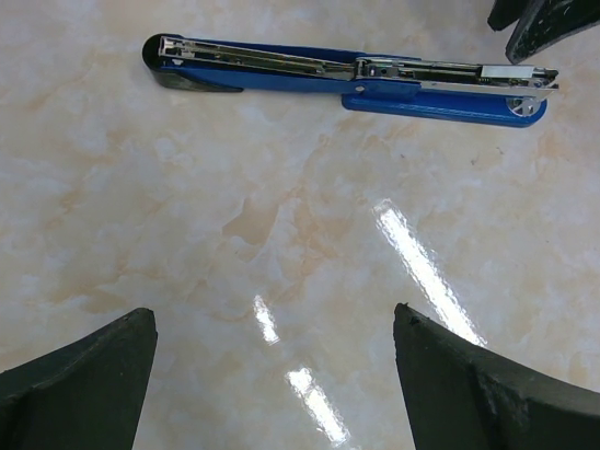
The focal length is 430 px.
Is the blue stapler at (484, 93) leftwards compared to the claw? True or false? False
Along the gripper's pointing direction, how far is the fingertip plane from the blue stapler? 203 mm
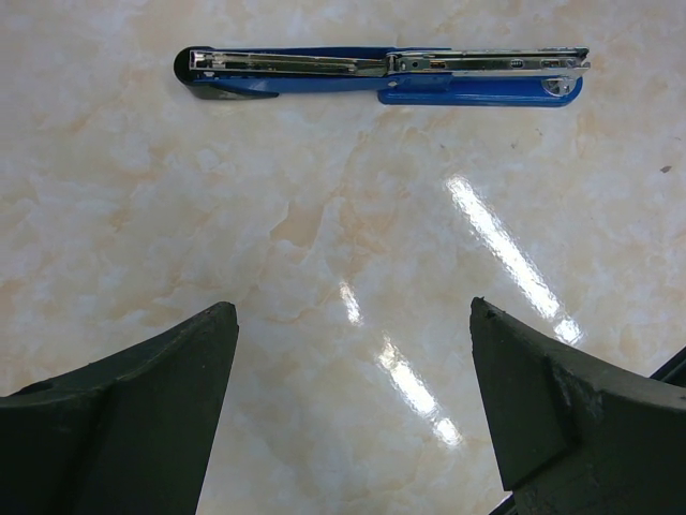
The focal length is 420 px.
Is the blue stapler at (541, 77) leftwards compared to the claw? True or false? False
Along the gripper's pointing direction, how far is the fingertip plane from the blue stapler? 209 mm
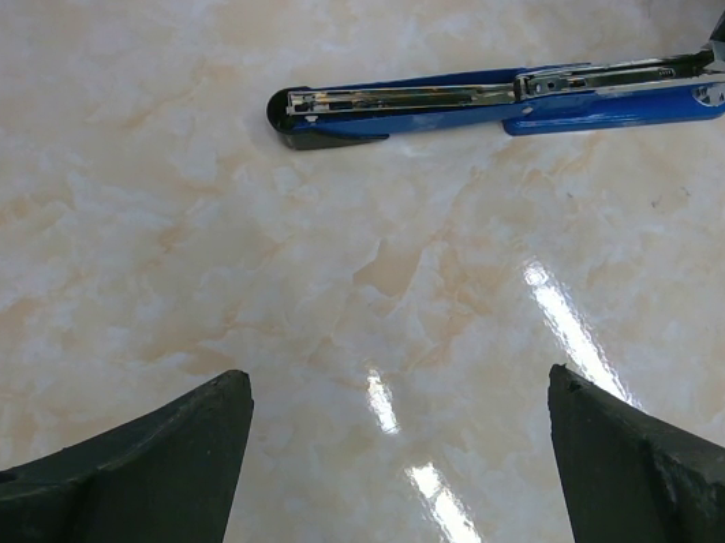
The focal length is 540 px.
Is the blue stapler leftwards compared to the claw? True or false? False
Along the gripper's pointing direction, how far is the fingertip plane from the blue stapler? 228 mm
